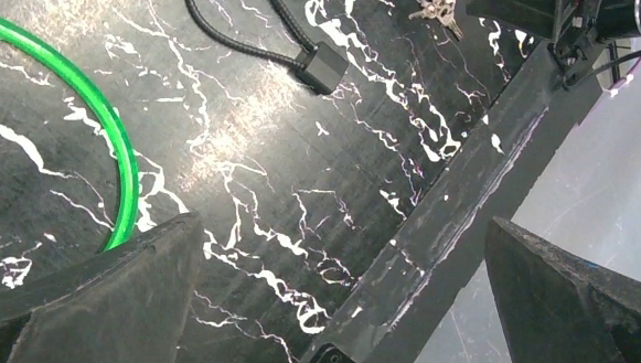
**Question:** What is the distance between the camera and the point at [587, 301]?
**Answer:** Roughly 8.5 cm

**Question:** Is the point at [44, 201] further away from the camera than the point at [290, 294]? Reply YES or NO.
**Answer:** NO

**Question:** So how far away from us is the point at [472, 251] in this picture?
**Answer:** Roughly 52.6 cm

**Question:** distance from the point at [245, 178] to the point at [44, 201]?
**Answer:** Roughly 14.0 cm

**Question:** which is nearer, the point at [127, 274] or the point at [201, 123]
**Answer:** The point at [127, 274]

